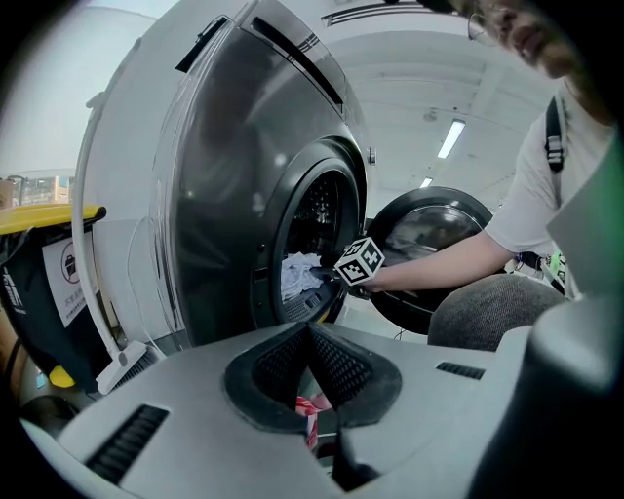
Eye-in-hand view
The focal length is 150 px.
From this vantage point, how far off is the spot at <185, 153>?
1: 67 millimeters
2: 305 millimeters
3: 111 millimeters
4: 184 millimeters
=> 1
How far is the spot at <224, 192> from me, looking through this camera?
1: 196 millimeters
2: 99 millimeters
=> 2
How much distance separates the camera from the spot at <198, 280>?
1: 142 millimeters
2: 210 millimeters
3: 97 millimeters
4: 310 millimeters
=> 3
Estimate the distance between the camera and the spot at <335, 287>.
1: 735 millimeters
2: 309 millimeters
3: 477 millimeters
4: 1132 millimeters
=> 3
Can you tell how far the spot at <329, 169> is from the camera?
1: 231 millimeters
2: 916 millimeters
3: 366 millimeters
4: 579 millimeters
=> 1
